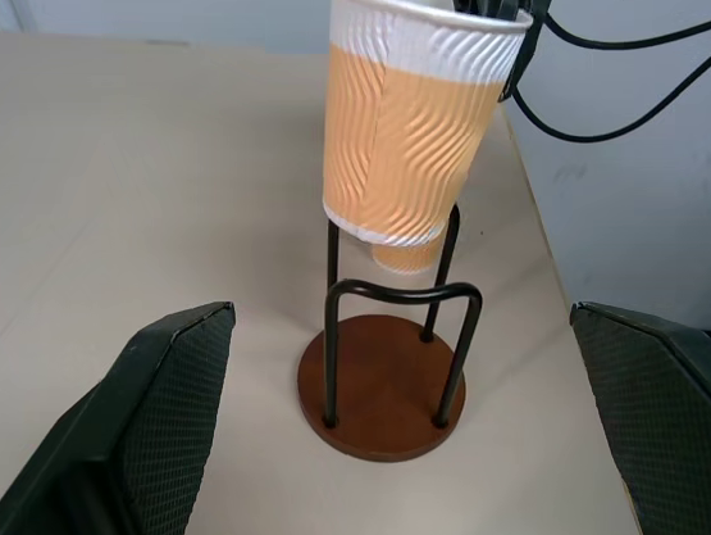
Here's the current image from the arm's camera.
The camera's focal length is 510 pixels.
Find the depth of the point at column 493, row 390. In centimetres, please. 31.5 centimetres
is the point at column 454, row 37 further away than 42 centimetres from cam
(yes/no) No
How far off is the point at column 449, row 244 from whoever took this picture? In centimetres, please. 27.2 centimetres
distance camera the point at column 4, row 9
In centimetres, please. 93.3 centimetres
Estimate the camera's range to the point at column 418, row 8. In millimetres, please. 166 millimetres
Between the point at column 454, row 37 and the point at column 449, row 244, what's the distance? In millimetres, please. 121 millimetres
